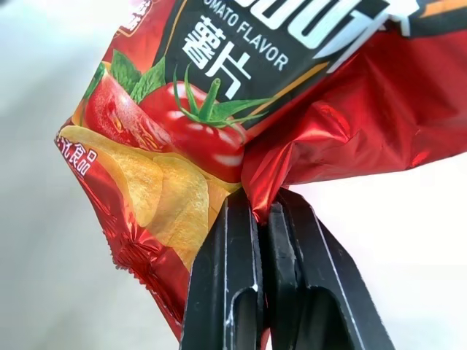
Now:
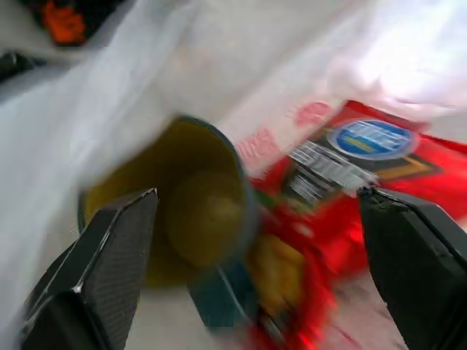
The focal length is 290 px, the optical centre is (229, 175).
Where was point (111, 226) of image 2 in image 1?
on the gripper
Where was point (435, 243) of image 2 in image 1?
on the gripper
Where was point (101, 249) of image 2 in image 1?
on the gripper
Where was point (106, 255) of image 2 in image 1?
on the gripper
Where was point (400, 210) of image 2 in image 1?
on the gripper
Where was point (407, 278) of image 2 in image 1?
on the gripper
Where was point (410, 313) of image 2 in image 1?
on the gripper
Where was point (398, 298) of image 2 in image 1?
on the gripper
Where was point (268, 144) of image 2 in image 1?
out of view
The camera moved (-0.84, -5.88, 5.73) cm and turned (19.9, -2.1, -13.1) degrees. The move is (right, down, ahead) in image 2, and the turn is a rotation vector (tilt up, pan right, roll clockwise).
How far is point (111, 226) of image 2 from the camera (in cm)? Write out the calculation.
Same point in image 1: it moves with the camera, so can't triangulate
Depth by eye ≈ 6.9 cm
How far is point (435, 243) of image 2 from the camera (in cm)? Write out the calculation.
Same point in image 1: it moves with the camera, so can't triangulate
Depth by eye ≈ 6.4 cm
